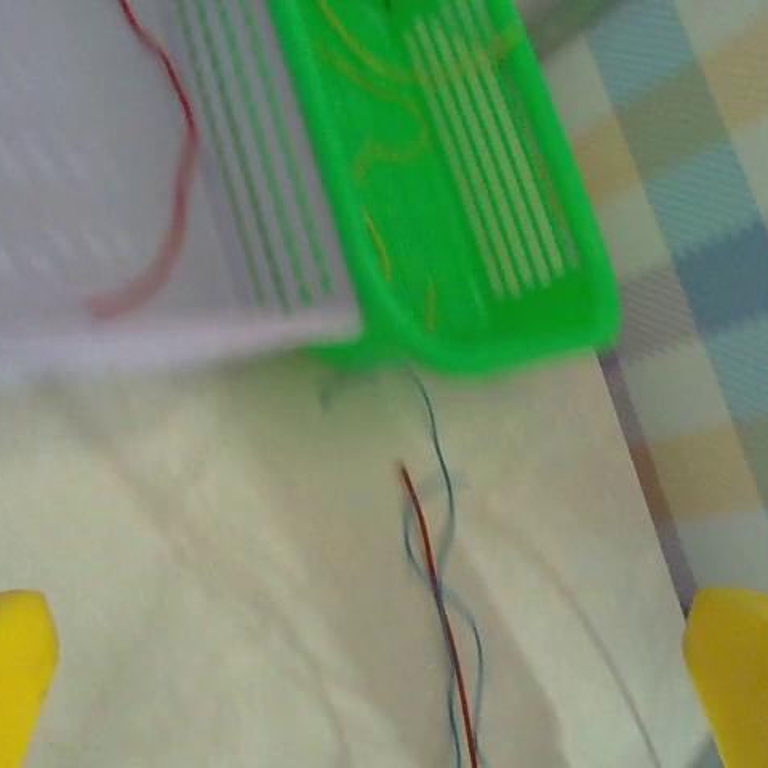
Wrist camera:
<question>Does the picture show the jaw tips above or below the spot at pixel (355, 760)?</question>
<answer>In the picture, the jaw tips are above the spot at pixel (355, 760).</answer>
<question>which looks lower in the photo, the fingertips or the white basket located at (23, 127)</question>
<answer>In the photo, the fingertips appear lower than the white basket located at (23, 127).</answer>
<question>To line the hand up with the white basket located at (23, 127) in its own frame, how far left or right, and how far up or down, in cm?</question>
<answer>Move 15.5 cm to the left and 5.4 cm up.</answer>
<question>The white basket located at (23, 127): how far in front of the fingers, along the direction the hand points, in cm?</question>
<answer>About 23.9 cm along the axis.</answer>
